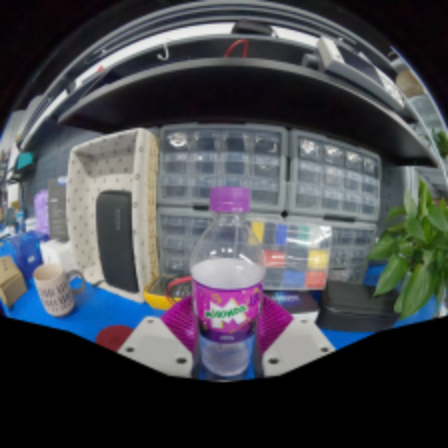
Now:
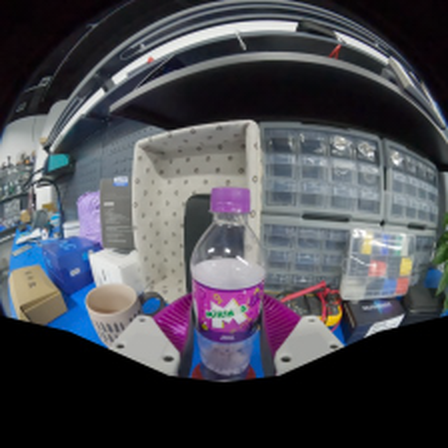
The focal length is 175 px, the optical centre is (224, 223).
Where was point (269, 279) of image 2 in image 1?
[170, 264]
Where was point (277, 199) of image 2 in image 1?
[170, 192]
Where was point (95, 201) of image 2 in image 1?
[45, 198]
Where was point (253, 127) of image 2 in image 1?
[140, 133]
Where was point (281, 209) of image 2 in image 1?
[174, 201]
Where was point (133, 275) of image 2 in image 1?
[68, 259]
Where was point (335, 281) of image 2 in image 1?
hidden
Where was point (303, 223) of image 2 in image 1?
[193, 213]
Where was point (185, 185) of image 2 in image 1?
[104, 183]
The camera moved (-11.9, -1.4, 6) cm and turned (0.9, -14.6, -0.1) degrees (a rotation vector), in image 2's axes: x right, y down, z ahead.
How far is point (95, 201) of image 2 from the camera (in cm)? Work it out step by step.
Match in image 1: (45, 198)
Lens distortion: too large to triangulate
Estimated depth ≈ 42.3 cm
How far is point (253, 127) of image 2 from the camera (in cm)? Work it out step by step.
Match in image 1: (140, 133)
Lens distortion: too large to triangulate
Estimated depth ≈ 22.5 cm
